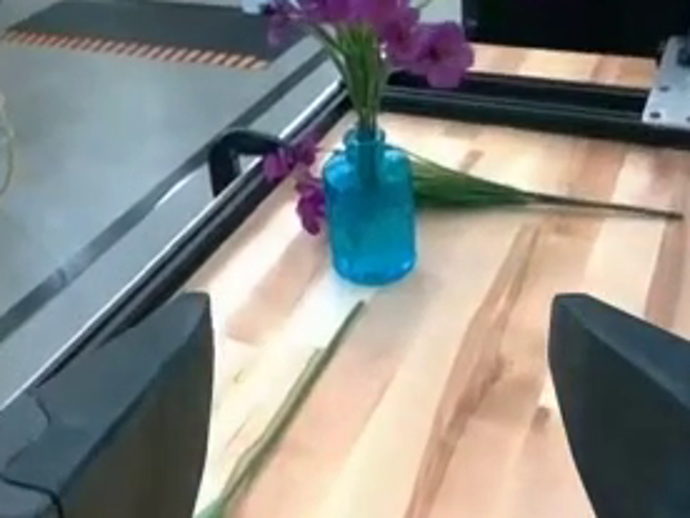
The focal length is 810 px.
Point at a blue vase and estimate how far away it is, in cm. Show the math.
Position in the image: (368, 166)
Endpoints: (363, 125), (376, 283)
Span in the image = √((376 − 363)² + (283 − 125)²) = 159 px
Actual span ≈ 11.5 cm
Depth = focal length × actual span ÷ span in the image = 810 × 11.5 ÷ 159 = 58.6 cm
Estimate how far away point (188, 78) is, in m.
3.03
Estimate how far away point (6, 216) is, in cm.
237.0
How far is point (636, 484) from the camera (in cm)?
8.4
